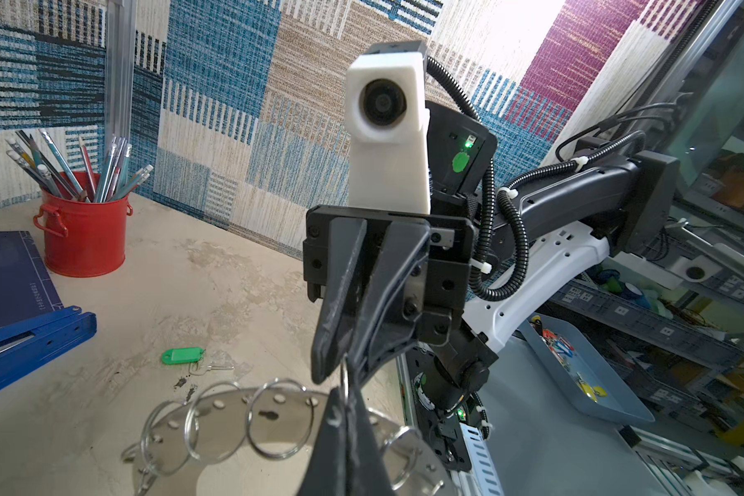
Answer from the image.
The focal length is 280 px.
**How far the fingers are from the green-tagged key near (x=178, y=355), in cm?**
~35.0 cm

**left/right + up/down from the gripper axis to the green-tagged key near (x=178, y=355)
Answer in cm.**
left by 20.9 cm, down by 19.9 cm

